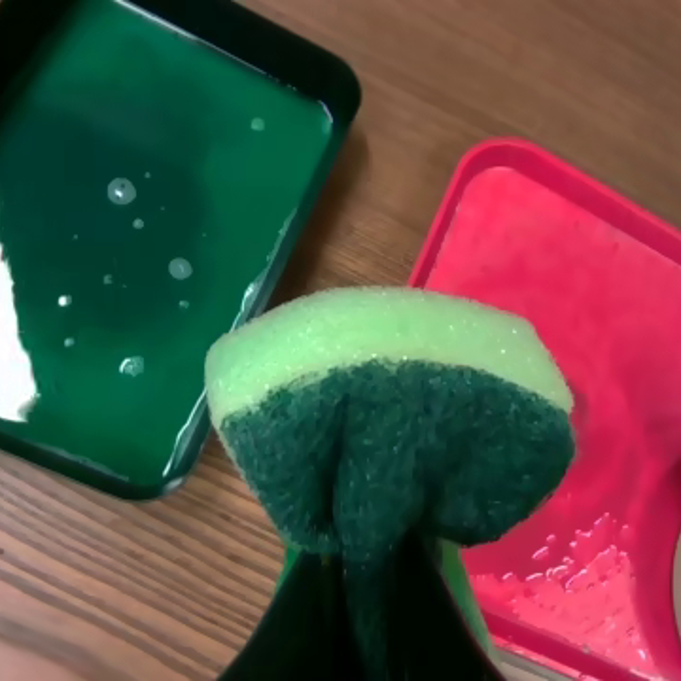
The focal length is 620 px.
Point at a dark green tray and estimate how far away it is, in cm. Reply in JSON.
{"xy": [57, 239], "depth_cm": 32.4}
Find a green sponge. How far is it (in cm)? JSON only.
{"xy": [390, 400], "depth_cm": 7.7}
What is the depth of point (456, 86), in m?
0.42
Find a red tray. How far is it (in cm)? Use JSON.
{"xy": [545, 246], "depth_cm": 41.0}
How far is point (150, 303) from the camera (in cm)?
32.9
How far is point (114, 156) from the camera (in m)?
0.34
